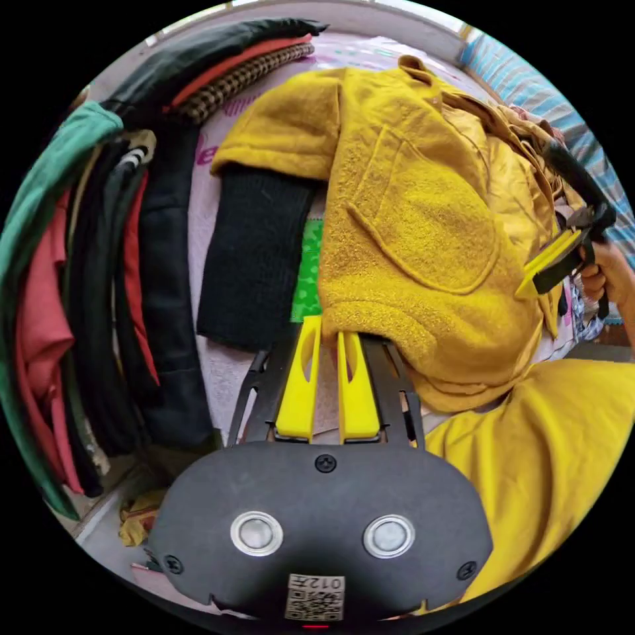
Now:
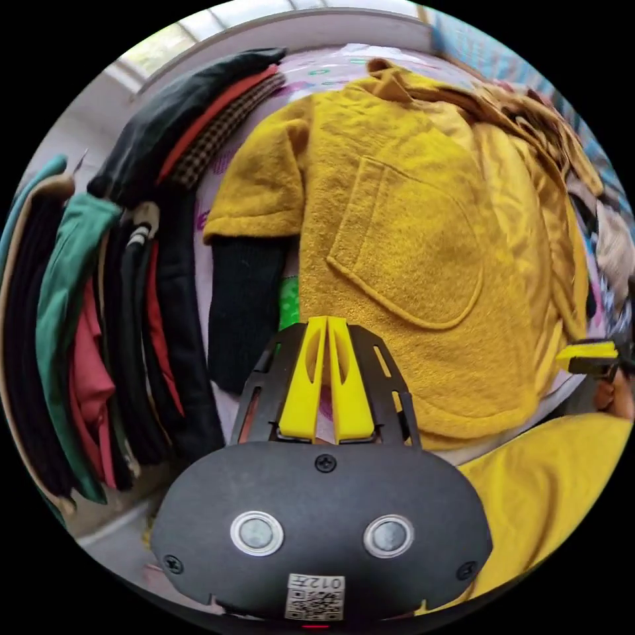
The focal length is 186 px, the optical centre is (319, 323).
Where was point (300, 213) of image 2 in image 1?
[332, 160]
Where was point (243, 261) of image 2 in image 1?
[264, 193]
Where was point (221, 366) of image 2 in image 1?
[219, 315]
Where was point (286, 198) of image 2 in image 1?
[327, 144]
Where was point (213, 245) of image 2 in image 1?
[223, 176]
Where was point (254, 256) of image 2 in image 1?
[279, 190]
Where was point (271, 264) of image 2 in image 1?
[298, 201]
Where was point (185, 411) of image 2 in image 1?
[160, 378]
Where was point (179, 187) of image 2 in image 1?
[186, 119]
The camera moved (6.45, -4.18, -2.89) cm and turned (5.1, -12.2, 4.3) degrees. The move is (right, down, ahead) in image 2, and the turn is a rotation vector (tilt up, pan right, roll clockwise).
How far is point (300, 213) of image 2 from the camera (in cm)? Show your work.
Same point in image 1: (332, 160)
Lens distortion: too large to triangulate
Depth ≈ 20.3 cm
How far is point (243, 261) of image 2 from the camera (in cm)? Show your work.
Same point in image 1: (264, 193)
Lens distortion: too large to triangulate
Depth ≈ 21.7 cm
